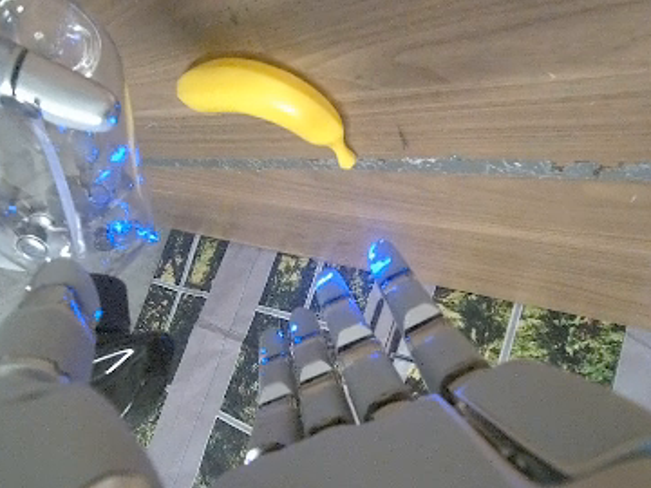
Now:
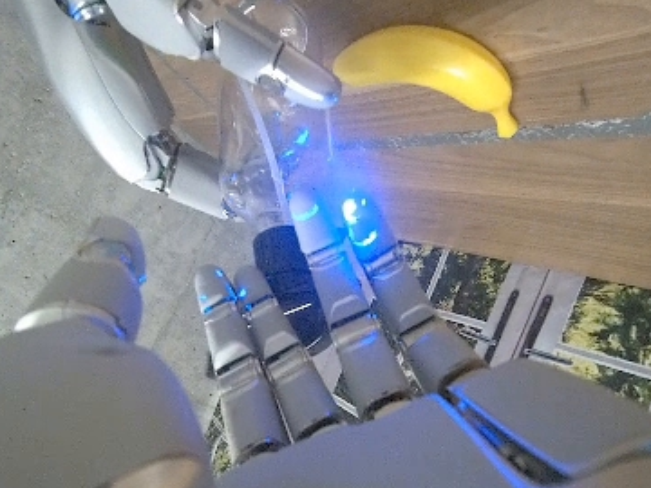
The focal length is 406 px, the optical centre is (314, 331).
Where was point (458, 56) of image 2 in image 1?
[287, 94]
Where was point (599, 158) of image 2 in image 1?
[425, 189]
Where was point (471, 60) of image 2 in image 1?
[299, 98]
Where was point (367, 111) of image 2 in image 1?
[222, 132]
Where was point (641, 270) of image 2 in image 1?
[474, 280]
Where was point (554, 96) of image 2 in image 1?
[380, 135]
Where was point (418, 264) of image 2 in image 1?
[296, 276]
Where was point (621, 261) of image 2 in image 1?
[459, 273]
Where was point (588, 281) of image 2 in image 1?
[438, 289]
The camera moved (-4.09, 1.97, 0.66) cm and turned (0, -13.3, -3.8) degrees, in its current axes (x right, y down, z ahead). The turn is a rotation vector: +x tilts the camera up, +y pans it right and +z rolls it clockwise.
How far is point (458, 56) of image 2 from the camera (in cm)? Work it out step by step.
Same point in image 1: (287, 94)
Lens distortion: small, but non-square pixels can throw off triangulation
Depth ≈ 29.0 cm
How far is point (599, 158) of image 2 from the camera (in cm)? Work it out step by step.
Same point in image 1: (425, 189)
Lens distortion: small, but non-square pixels can throw off triangulation
Depth ≈ 33.3 cm
